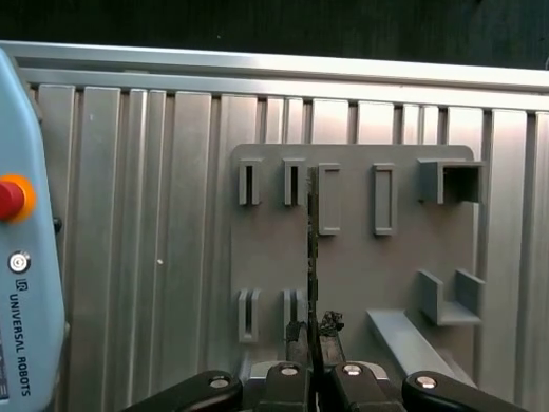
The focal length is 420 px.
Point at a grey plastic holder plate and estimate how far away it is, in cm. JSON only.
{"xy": [382, 237], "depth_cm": 35.5}
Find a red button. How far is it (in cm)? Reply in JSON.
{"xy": [0, 200], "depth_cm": 29.7}
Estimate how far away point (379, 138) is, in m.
0.362
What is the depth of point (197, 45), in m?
1.159
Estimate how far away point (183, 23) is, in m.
1.160
